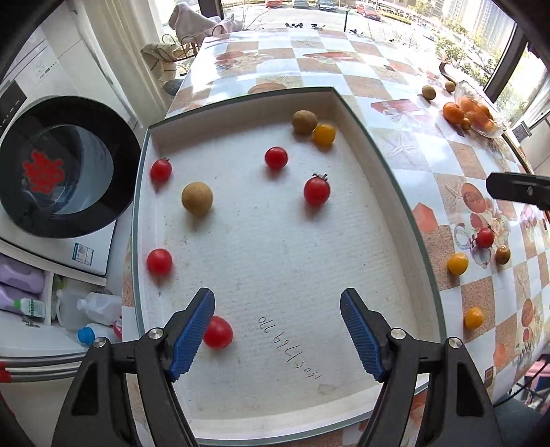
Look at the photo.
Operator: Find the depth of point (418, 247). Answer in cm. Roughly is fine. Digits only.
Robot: 13
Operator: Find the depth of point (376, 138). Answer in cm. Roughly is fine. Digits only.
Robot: 20
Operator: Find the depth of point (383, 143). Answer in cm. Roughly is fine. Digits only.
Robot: 20
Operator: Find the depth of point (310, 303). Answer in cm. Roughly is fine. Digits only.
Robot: 15
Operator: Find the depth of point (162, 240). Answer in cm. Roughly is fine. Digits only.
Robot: 17
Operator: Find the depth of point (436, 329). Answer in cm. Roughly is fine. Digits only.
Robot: 11
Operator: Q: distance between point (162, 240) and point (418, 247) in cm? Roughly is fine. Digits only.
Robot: 21
